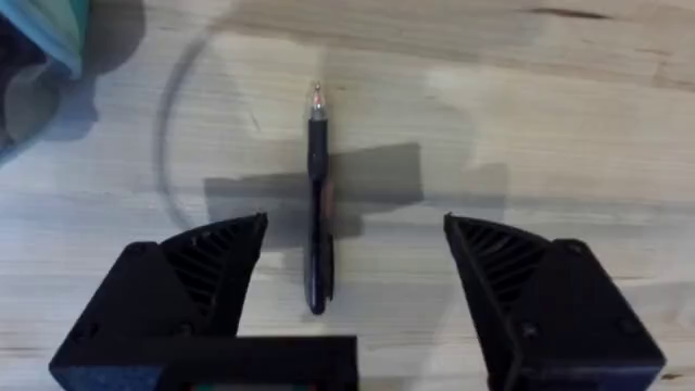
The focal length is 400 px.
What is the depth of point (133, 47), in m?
0.199
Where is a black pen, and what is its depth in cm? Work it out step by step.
Position in the image: (319, 254)
Endpoints: (318, 84), (318, 314)
Size in the image = 314 - 84 = 230 px
Real size ~ 14.5 cm
Depth = focal length * real size / size in the image = 400 * 14.5 / 230 = 25.2 cm
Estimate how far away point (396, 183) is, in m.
0.248
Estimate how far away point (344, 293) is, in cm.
27.0
